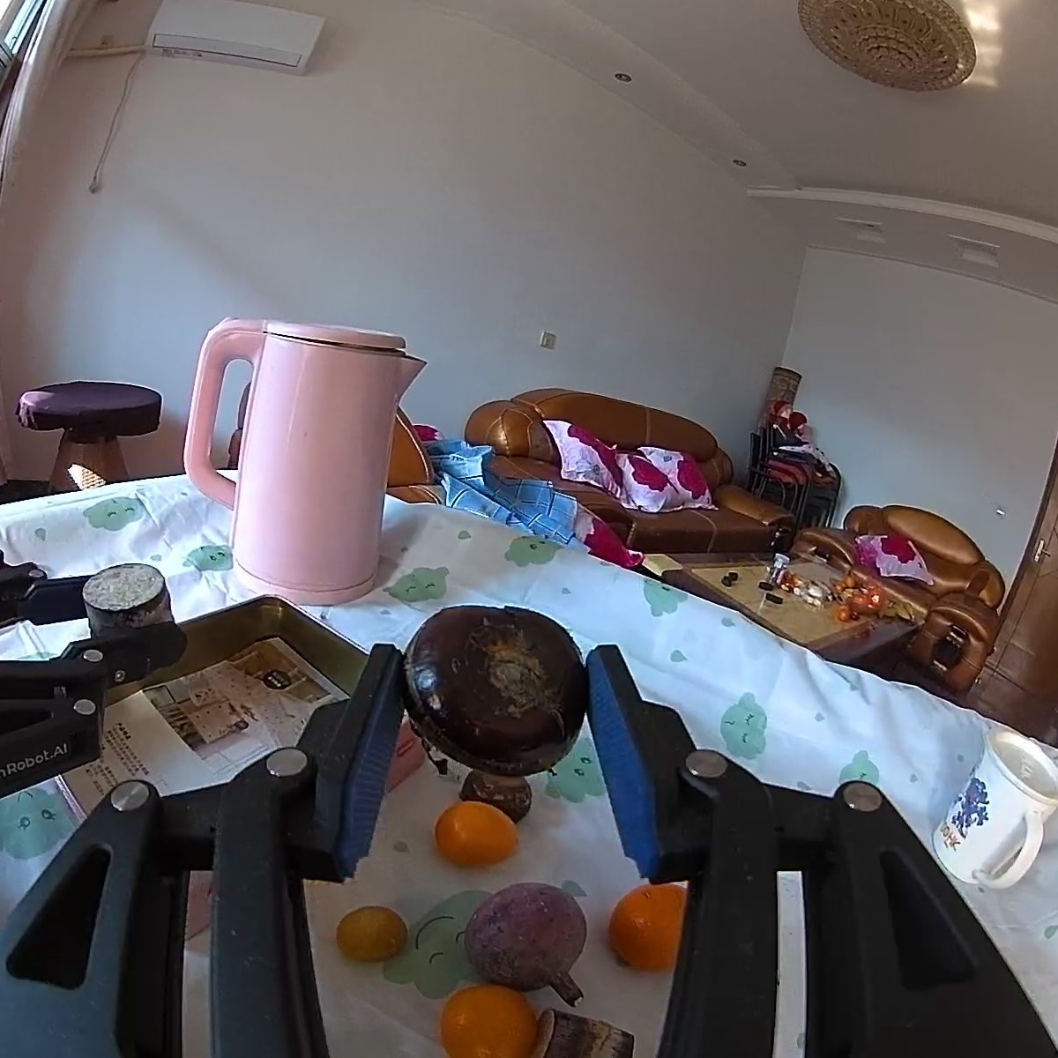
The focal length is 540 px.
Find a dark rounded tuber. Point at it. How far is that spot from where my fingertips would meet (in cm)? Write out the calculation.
Where the fingertips would meet: at (495, 668), depth ≈ 12.9 cm
Dark rounded tuber: at (496, 689), depth ≈ 10.5 cm
Ahead = object depth − fingertip depth = 10.5 − 12.9 = -2.4 cm
Right of the fingertips ≈ 0.0 cm
Down from the fingertips ≈ -0.2 cm
Distance = √(ahead² + right² + down²) = √((-2.4)² + 0.0² + (-0.2)²) = 2.4 cm
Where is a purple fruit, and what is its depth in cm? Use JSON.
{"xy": [525, 935], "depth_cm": 15.9}
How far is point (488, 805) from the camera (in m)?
0.243
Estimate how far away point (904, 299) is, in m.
3.144
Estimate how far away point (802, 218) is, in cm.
332.8
